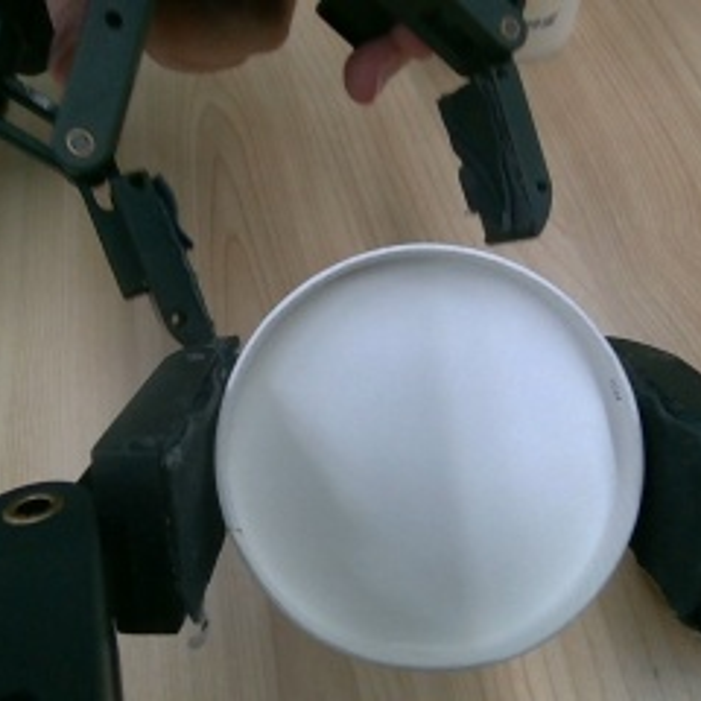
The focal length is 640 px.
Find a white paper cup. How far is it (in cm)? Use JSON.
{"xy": [427, 451], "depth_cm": 8.1}
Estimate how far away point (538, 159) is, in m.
0.151
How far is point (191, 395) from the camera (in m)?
0.079
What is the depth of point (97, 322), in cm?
26.7
